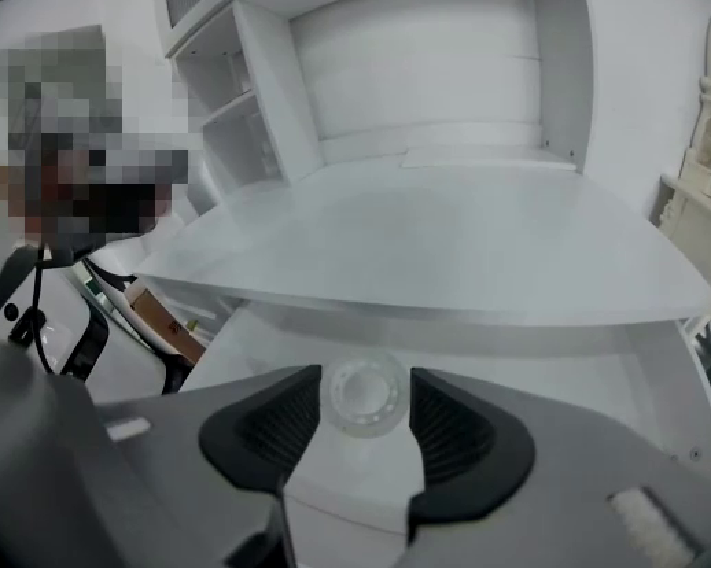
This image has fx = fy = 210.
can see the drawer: yes
